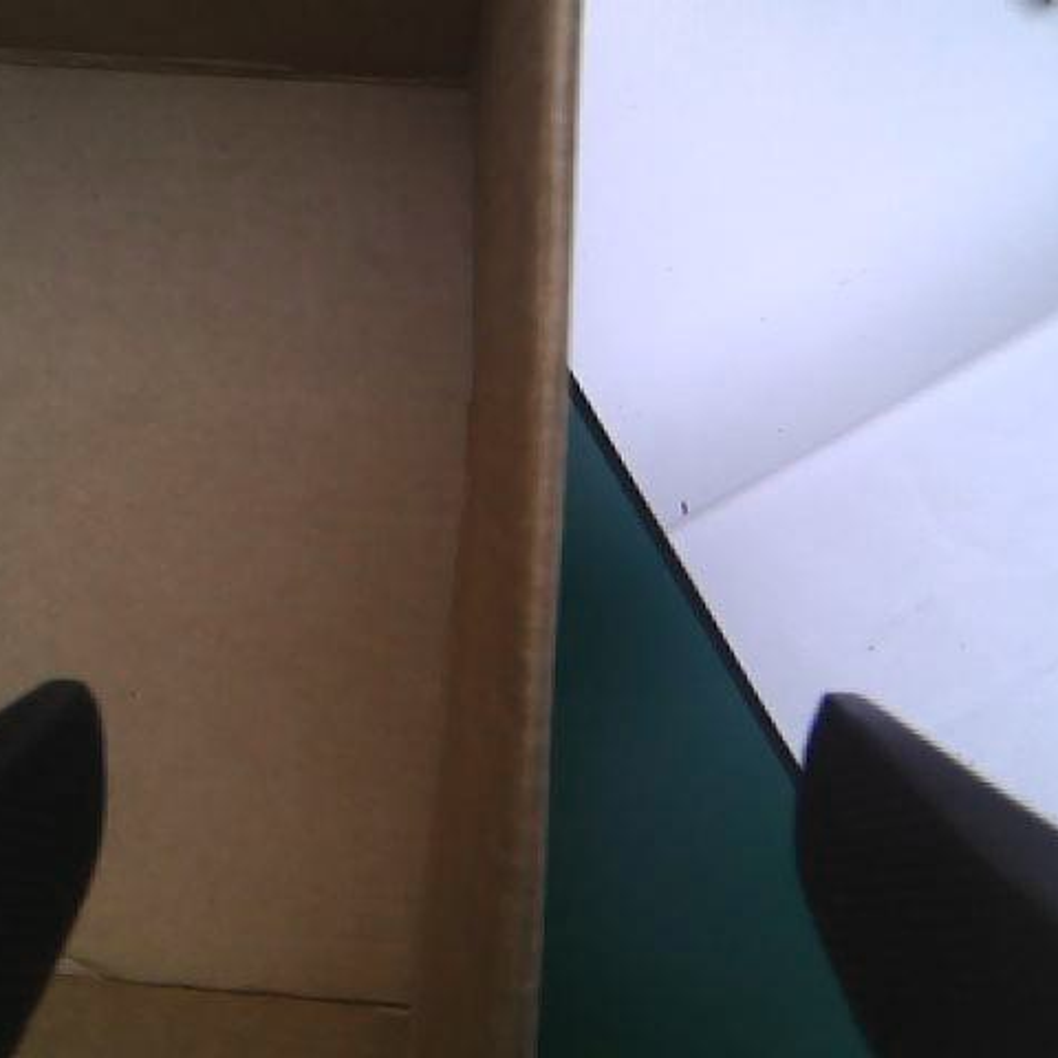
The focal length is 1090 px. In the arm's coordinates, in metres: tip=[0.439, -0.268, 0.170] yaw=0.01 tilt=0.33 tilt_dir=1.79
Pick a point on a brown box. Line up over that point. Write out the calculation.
Brown box: at (150, 309)
Where the gripper would land: (476, 631)
Gap right in the picture: about -0.066 m
Gap up in the picture: about 0.061 m
Picture right, in the arm's axes = (cos(yaw), sin(yaw)) = (cos(0.01), sin(0.01)) = (1.000, 0.010)
Picture up, in the arm's axes = (-sin(yaw), cos(yaw)) = (-0.010, 1.000)
Move = gap right * picture right + gap up * picture up = -0.066 * (1.000, 0.010) + 0.061 * (-0.010, 1.000) = (-0.067, 0.060) m
Target = tip + move = (0.439, -0.268) + (-0.067, 0.060) = (0.372, -0.208) m
Distance to move = sqrt((-0.067)^2 + 0.060^2) = 0.090 m
Lined up before the move (within 0.02 m)? 0.090 >= 0.02, so no
